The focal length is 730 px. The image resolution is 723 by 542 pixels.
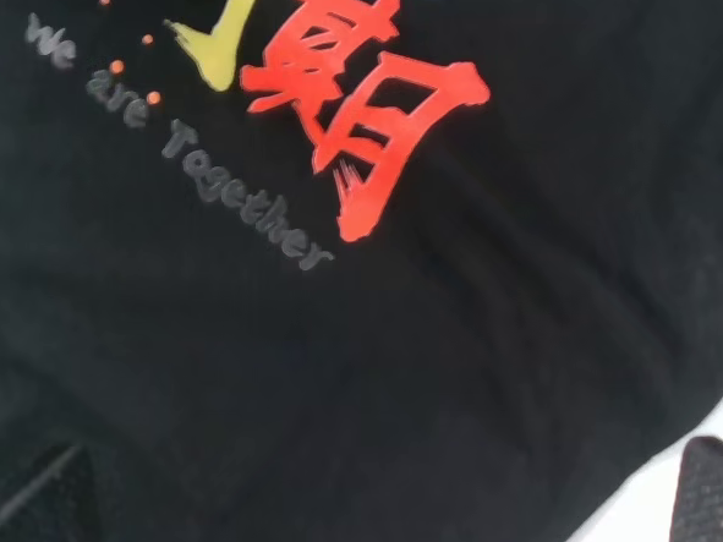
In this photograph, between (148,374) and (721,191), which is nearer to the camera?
(721,191)

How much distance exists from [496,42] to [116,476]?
0.639ft

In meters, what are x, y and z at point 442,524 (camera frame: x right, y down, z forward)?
(0.026, 0.081, 0.237)

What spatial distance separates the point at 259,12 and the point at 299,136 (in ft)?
0.124

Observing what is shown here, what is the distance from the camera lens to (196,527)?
0.852 feet

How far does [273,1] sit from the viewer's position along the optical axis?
0.222 meters

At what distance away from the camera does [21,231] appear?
26.1cm

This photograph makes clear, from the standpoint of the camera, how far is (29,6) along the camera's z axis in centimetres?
24.8

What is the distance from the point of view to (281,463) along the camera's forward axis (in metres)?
0.249

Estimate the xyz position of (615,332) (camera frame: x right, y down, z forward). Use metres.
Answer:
(0.074, 0.018, 0.216)

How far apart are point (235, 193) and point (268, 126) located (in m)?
0.024

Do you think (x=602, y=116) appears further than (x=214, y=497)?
No

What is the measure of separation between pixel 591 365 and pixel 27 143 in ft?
0.654

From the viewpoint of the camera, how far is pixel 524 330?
223 millimetres

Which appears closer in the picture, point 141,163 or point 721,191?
point 721,191

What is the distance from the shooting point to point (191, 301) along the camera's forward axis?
24.9 cm

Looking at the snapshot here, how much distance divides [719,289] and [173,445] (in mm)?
182

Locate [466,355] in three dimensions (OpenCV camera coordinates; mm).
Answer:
(33, 26, 228)

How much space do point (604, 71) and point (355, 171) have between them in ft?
0.251

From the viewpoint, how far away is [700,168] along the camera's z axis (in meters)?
0.206

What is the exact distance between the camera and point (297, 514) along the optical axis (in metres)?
0.250
